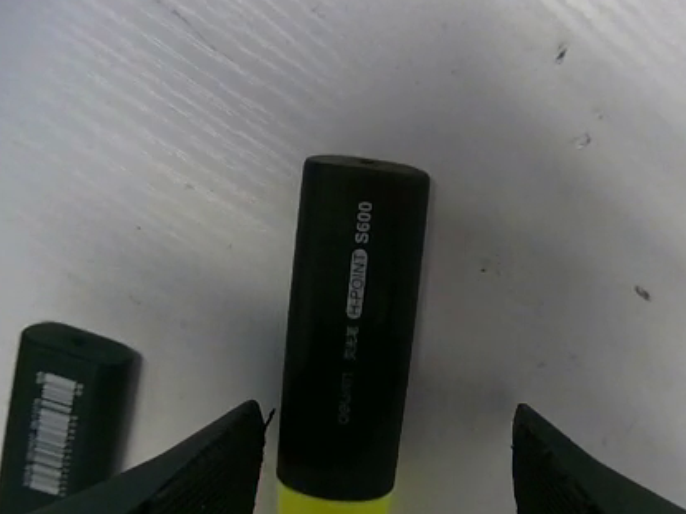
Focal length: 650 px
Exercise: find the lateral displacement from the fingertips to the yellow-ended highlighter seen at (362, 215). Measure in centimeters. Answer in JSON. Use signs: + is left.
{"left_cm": 0.3}

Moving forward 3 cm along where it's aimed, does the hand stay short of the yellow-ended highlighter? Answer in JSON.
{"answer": false}

